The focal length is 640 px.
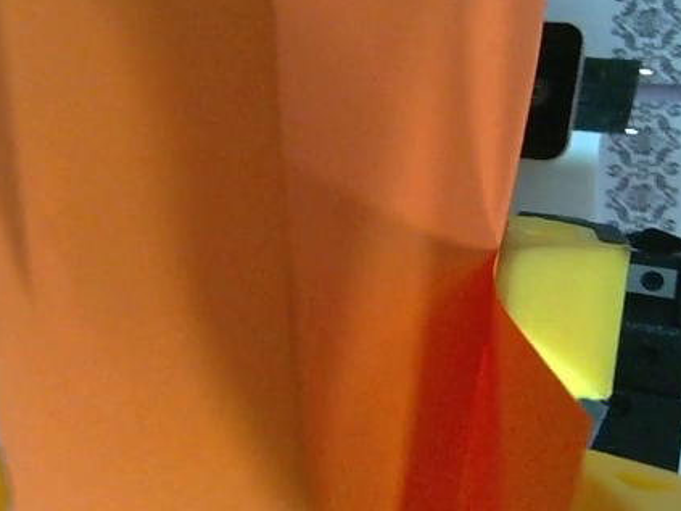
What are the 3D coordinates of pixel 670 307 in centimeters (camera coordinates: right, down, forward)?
(9.9, 1.5, 20.2)

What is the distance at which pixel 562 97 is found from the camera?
7.68 inches

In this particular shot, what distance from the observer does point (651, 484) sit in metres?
0.082

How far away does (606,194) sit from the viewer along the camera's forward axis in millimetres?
678

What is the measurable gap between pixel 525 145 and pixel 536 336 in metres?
0.092

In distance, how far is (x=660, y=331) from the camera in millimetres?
194

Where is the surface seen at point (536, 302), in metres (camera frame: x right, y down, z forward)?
(0.037, 0.009, 0.127)

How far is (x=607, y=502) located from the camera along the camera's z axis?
0.080 meters

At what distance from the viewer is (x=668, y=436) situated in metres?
0.184

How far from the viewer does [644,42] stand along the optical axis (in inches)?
26.32

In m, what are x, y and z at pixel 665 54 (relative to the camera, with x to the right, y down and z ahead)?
(0.324, -0.202, 0.668)

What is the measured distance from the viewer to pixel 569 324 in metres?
0.131

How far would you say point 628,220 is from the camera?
67.8 centimetres
